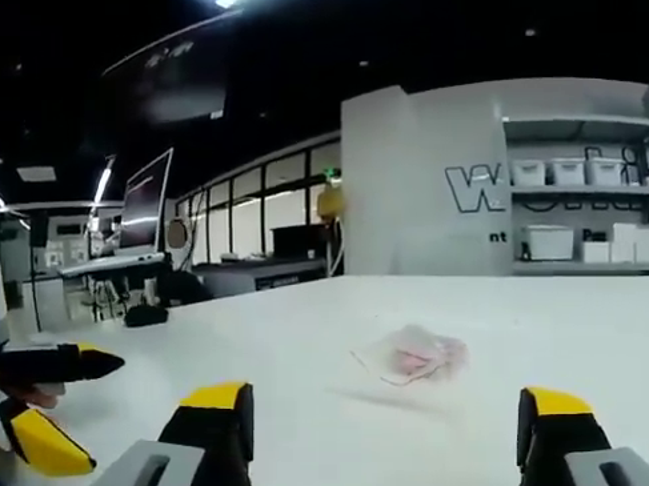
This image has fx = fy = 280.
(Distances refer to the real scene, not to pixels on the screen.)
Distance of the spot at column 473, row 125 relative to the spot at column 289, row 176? Around 2.81 metres.
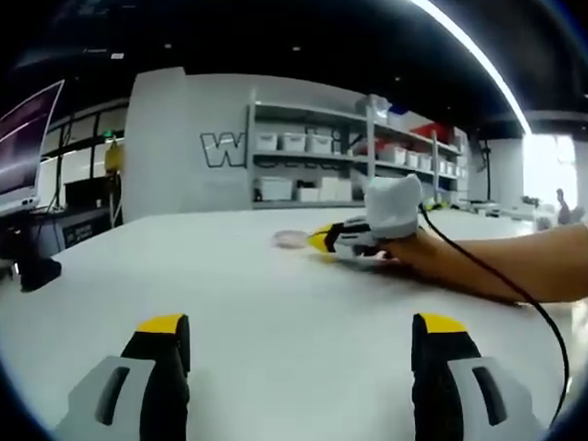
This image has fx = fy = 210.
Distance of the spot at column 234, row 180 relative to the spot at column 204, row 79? Around 1.55 metres.
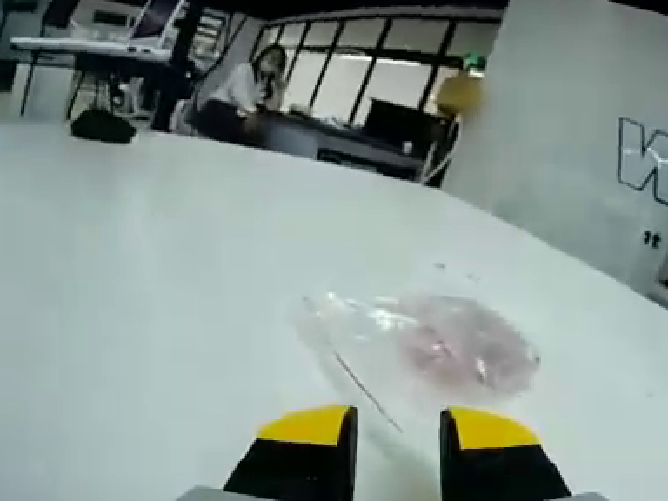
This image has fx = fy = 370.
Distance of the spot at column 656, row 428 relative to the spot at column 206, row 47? Around 5.53 metres.
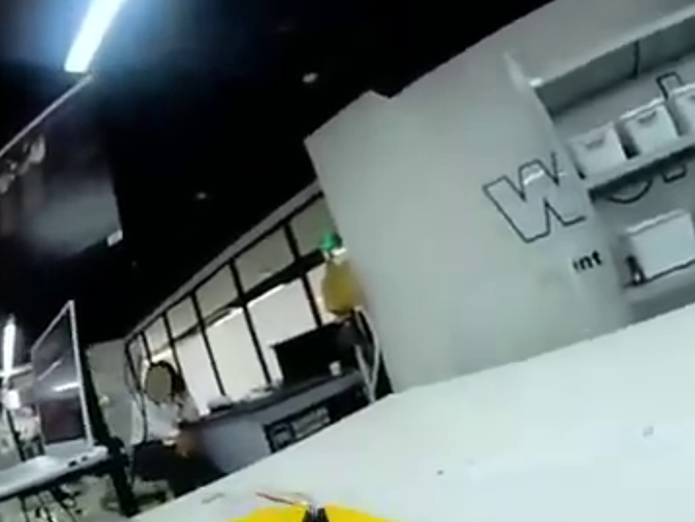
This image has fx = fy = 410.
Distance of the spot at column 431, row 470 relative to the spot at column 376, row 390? Around 2.41 metres.
